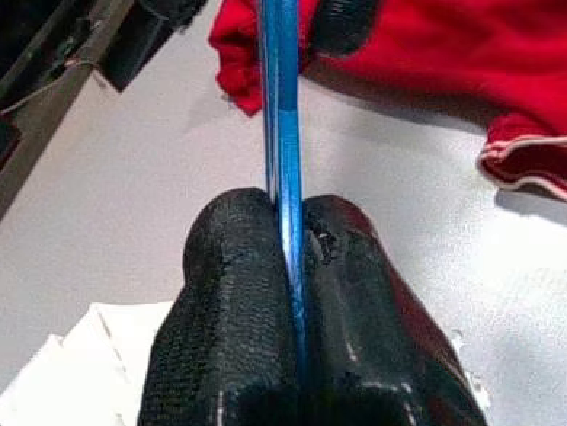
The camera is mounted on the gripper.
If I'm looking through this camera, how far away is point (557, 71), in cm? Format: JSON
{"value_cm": 30.2}
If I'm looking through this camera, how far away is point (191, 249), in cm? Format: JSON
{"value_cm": 7.9}
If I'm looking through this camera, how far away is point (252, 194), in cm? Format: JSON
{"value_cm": 8.5}
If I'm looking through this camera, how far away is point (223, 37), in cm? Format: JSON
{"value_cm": 51.2}
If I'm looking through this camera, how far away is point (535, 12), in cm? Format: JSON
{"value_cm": 34.6}
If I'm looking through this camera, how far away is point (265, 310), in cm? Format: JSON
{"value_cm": 6.4}
